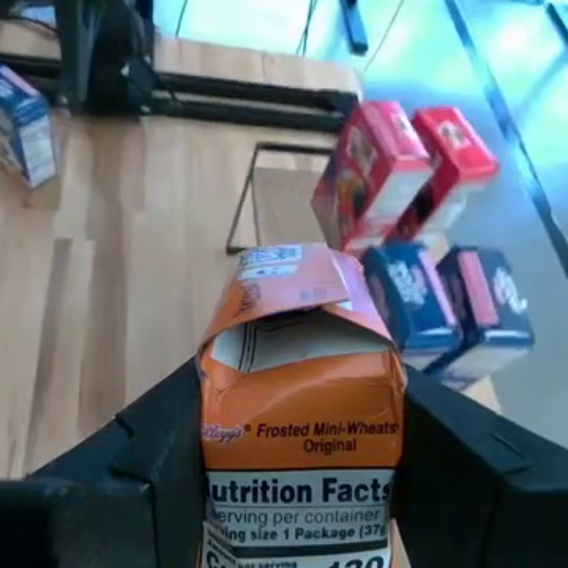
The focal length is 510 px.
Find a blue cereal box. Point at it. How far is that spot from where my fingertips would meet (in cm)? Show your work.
Where the fingertips would meet: at (298, 371), depth ≈ 10.9 cm
Blue cereal box: at (404, 283), depth ≈ 31.8 cm
Ahead = object depth − fingertip depth = 31.8 − 10.9 = 20.9 cm
Right of the fingertips ≈ 8.7 cm
Down from the fingertips ≈ -1.9 cm
Straight-line distance = √(ahead² + right² + down²) = √(20.9² + 8.7² + (-1.9)²) = 22.7 cm
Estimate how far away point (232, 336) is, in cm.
9.3
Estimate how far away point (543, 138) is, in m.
2.382
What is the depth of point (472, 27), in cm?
281.1
